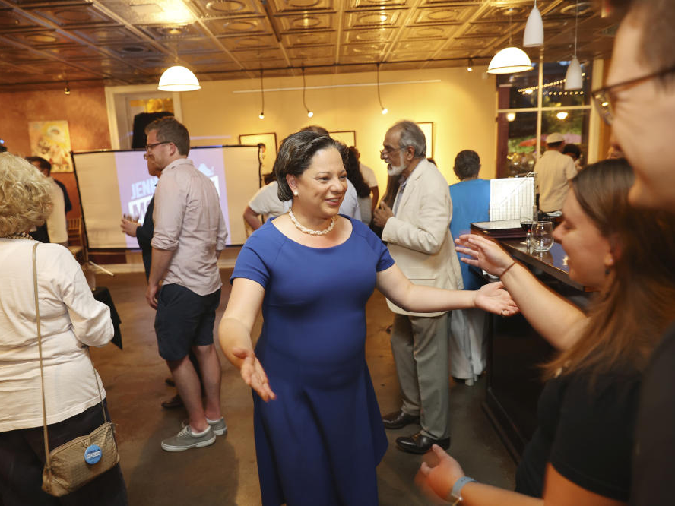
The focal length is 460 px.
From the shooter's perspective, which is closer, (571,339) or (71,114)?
(571,339)

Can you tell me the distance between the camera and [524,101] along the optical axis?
27.8ft

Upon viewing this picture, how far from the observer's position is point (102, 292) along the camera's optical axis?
2400mm

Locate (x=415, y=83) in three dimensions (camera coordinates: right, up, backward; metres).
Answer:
(1.45, 3.16, -8.50)

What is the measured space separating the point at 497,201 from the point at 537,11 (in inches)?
66.2

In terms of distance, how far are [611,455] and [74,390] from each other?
5.60ft

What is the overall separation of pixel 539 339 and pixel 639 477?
214 cm

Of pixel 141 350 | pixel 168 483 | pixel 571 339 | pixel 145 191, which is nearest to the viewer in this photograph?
pixel 571 339

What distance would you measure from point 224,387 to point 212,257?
1318 mm

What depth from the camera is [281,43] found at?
21.3 ft

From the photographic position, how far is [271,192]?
11.0 ft

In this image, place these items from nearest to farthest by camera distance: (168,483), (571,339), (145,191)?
(571,339)
(168,483)
(145,191)

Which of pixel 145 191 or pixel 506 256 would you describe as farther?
pixel 145 191

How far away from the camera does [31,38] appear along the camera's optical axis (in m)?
5.59

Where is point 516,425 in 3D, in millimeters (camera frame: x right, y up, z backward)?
(1034, -999, -2641)

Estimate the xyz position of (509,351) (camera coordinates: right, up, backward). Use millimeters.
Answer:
(1054, -603, -2799)

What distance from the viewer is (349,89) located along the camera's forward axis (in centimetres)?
859

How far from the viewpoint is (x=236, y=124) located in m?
8.75

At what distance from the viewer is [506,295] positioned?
153cm

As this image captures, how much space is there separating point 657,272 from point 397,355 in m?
2.22

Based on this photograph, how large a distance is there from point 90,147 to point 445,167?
671cm

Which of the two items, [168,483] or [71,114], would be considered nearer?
[168,483]

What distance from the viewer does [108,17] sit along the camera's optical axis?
501 cm
